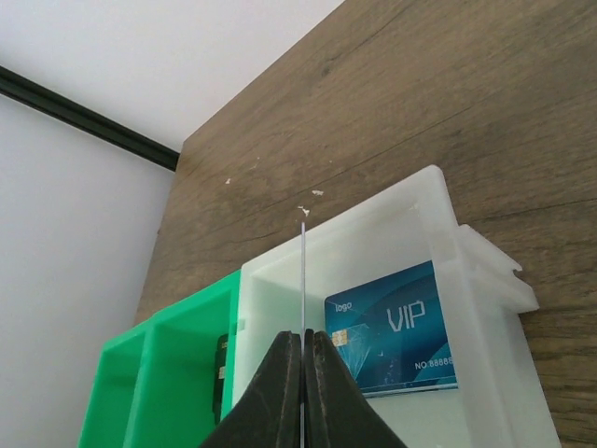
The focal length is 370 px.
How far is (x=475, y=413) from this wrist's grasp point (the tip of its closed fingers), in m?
0.048

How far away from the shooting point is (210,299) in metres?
0.231

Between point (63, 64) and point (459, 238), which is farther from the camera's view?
point (63, 64)

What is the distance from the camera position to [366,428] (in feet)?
0.173

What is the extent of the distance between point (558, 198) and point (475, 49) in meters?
0.124

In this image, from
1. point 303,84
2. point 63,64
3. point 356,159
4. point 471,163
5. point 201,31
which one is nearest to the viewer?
point 471,163

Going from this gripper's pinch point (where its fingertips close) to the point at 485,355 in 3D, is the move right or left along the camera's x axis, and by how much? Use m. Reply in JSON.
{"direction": "right", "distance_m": 0.050}

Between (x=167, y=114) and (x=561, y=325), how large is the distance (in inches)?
24.30

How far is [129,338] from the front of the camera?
310mm

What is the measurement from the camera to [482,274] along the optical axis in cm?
12.3

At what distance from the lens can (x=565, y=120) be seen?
17.9 cm

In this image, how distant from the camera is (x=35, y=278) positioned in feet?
1.759

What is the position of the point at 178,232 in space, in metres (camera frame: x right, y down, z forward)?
(-0.174, 0.013, 0.537)

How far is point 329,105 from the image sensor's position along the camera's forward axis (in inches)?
13.68

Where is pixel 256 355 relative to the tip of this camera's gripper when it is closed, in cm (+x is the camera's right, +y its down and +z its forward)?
(-2.2, 3.0, 8.4)

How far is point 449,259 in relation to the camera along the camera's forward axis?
116 mm

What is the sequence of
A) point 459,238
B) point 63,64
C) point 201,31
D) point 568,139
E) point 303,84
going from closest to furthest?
point 459,238 → point 568,139 → point 303,84 → point 201,31 → point 63,64

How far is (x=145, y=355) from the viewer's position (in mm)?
269

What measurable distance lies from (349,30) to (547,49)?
215 mm

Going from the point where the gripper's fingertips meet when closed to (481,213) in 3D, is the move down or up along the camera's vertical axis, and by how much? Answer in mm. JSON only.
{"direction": "up", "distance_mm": 40}

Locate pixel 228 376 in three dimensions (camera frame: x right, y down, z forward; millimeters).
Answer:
(-34, 77, 182)

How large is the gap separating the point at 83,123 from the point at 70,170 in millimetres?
84

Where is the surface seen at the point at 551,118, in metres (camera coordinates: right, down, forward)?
(0.131, -0.054, 0.185)

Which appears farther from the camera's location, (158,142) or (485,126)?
(158,142)

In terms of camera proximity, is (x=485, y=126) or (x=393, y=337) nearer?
(x=393, y=337)

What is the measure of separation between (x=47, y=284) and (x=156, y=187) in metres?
0.248

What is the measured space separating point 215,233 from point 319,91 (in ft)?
0.660
